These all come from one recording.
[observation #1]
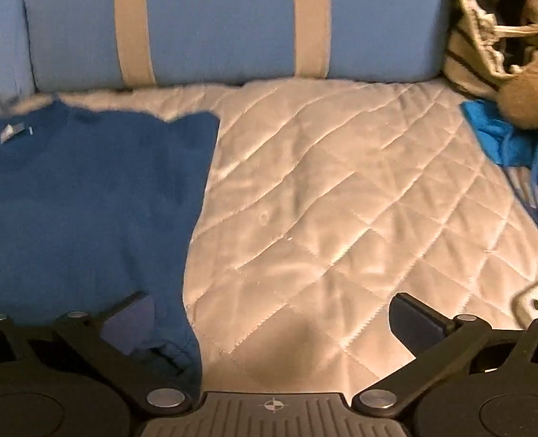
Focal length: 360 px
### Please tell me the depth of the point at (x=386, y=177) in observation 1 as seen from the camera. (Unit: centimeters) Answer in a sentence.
That's 30.0cm.

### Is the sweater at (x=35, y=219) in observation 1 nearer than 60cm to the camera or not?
Yes

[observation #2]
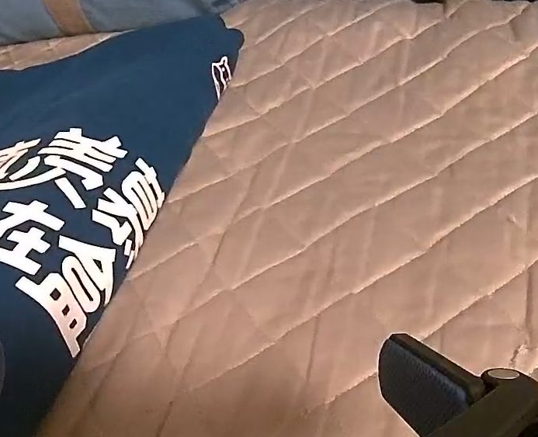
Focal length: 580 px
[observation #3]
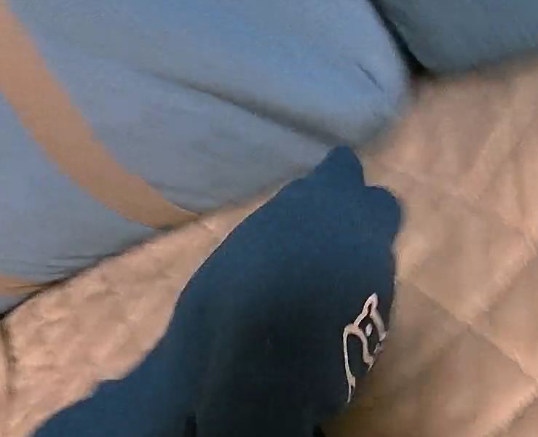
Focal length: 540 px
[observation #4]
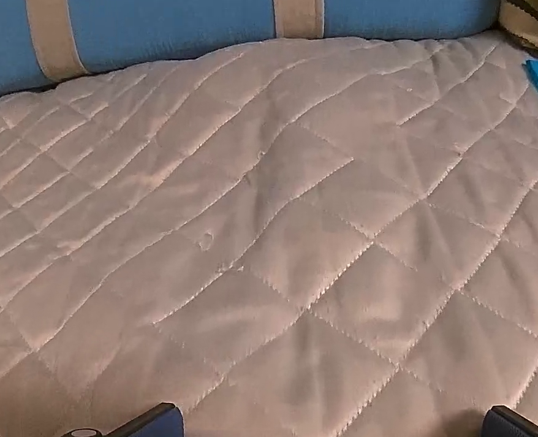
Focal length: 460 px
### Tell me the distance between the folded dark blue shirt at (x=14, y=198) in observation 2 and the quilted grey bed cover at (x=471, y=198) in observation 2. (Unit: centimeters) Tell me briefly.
roughly 23.9cm

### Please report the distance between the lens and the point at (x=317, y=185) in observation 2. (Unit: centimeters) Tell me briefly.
34.6cm or so.

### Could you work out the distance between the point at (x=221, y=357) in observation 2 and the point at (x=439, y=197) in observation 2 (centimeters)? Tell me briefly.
Around 14.8cm, point to point.

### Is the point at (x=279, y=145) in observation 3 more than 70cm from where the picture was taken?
No

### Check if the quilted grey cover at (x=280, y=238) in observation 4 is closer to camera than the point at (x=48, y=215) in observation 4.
Yes

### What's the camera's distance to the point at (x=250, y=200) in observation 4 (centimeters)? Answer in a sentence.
The depth is 23.7cm.

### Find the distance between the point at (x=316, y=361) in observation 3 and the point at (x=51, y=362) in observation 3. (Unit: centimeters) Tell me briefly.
~37.6cm

